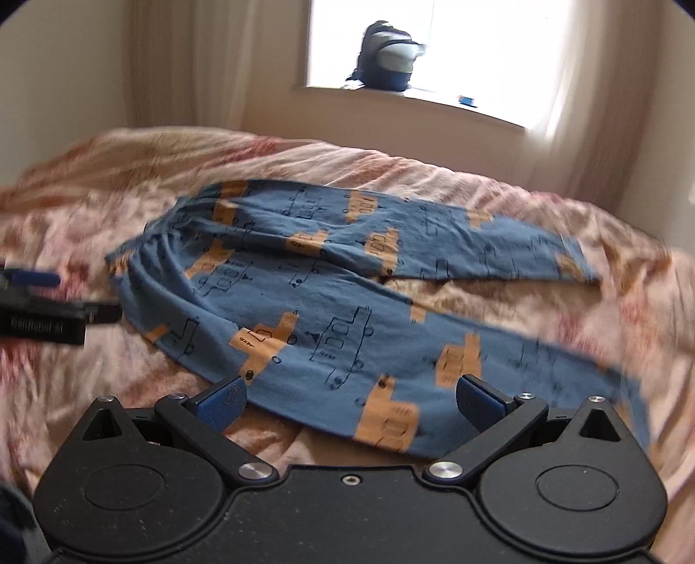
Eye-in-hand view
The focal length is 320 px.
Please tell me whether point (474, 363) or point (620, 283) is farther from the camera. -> Point (620, 283) is the farther one.
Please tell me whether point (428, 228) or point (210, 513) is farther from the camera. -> Point (428, 228) is the farther one.
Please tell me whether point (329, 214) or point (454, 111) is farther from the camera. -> Point (454, 111) is the farther one.
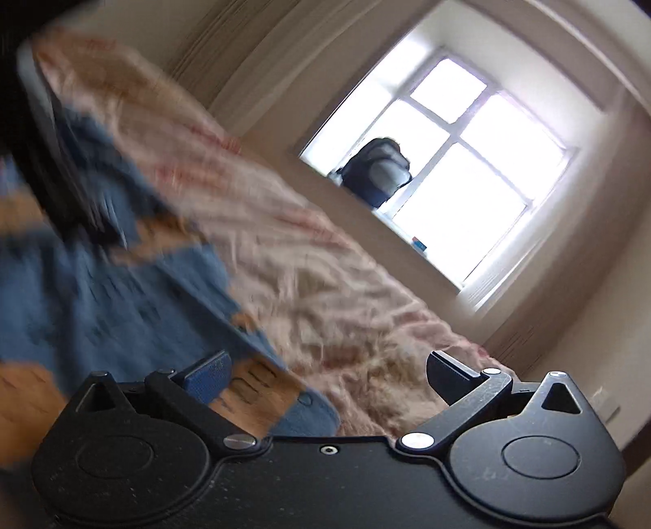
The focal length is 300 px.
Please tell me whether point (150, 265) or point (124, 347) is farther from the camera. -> Point (150, 265) is the farther one.
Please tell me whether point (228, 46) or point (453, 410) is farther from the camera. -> Point (228, 46) is the farther one.
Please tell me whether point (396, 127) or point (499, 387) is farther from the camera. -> Point (396, 127) is the farther one.
